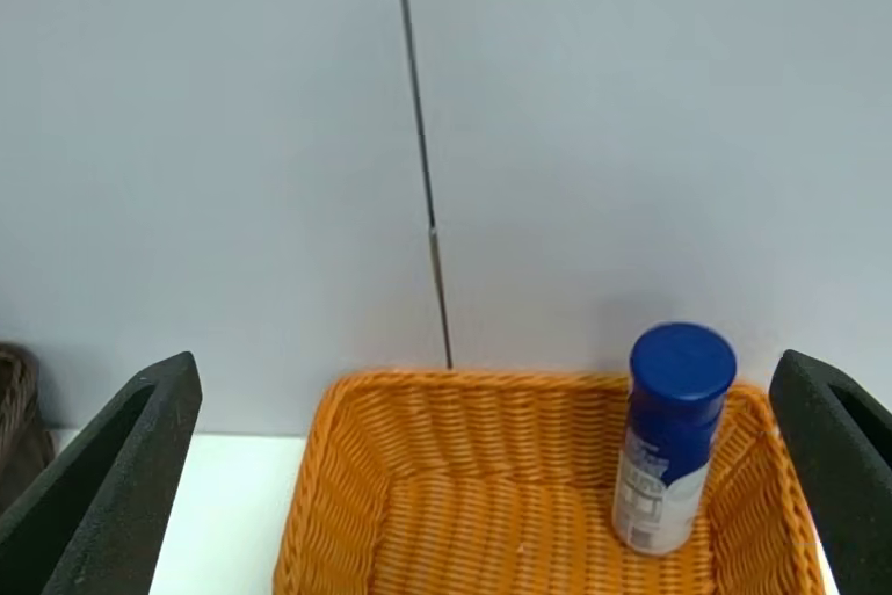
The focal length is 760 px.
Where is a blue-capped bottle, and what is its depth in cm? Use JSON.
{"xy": [682, 361], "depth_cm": 36.3}
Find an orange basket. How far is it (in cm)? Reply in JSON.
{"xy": [455, 564], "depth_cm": 50.8}
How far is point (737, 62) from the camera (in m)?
0.323
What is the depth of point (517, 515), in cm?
52.7
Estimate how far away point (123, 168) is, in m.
0.410
